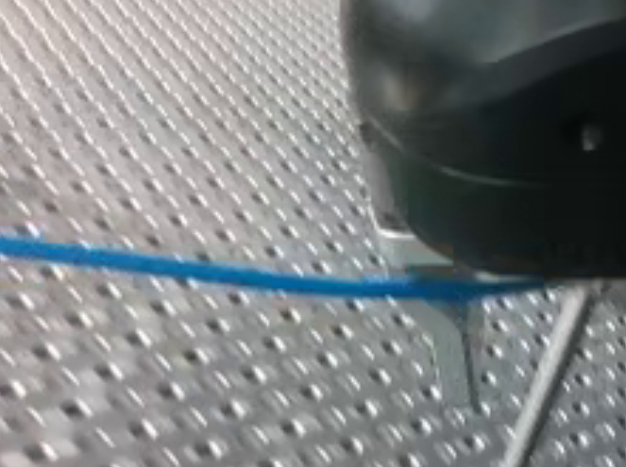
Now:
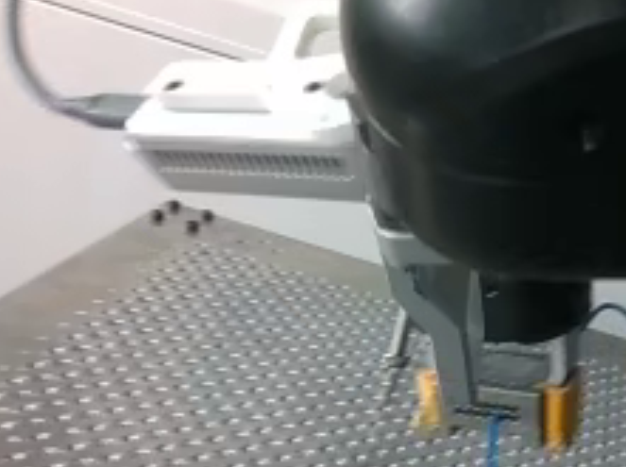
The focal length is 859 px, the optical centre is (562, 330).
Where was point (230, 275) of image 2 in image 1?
out of view
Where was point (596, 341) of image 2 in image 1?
hidden
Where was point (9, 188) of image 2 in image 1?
out of view
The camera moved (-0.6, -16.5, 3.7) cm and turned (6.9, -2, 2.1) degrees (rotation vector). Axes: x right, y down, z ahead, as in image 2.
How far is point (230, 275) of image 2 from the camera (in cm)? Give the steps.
Match in image 1: out of view, so can't triangulate
Depth by eye ≈ 68.4 cm
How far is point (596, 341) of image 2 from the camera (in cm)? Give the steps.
Match in image 1: hidden, so can't triangulate
Depth by eye ≈ 77.1 cm
